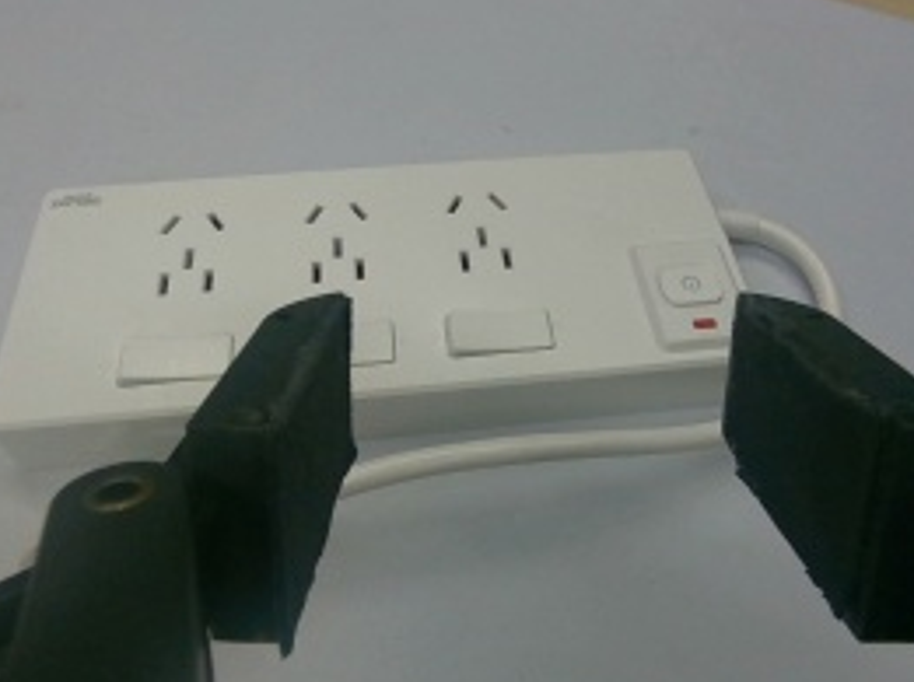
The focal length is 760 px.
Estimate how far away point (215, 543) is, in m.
0.072
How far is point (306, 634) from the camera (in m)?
0.189
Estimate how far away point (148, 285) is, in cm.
22.1
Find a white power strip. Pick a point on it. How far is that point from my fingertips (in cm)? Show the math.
Where the fingertips would meet: pixel (531, 347), depth: about 11.2 cm
White power strip: pixel (537, 274), depth: about 22.8 cm
Ahead = object depth - fingertip depth = 22.8 - 11.2 = 11.6 cm
Right of the fingertips: about 1.1 cm
Down from the fingertips: about -1.5 cm
Total distance = sqrt(ahead^2 + right^2 + down^2) = sqrt(11.6^2 + 1.1^2 + (-1.5)^2) = 11.7 cm
